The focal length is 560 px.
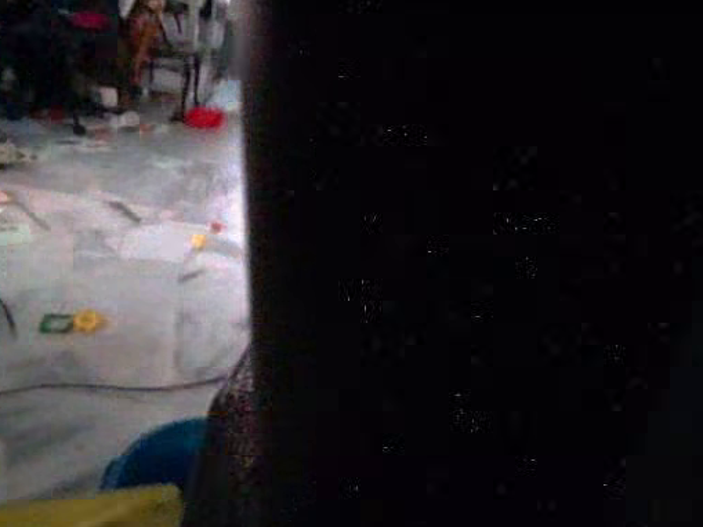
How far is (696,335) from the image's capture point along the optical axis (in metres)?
0.063

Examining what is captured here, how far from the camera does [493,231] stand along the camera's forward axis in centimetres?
6.7

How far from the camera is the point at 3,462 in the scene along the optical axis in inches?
36.29

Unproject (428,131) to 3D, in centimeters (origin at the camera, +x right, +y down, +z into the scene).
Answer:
(0.9, -1.5, 6.5)

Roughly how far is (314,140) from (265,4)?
16mm

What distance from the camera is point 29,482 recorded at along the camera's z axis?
2.958 feet

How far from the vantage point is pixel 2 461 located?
922 mm

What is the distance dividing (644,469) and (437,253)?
32mm

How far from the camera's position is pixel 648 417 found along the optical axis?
0.064 meters

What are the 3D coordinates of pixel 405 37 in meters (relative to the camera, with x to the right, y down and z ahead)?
(0.006, -0.025, 0.063)

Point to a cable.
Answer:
(42,386)

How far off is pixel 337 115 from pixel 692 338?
46mm

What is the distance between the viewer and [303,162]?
66mm

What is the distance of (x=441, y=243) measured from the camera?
0.067 meters
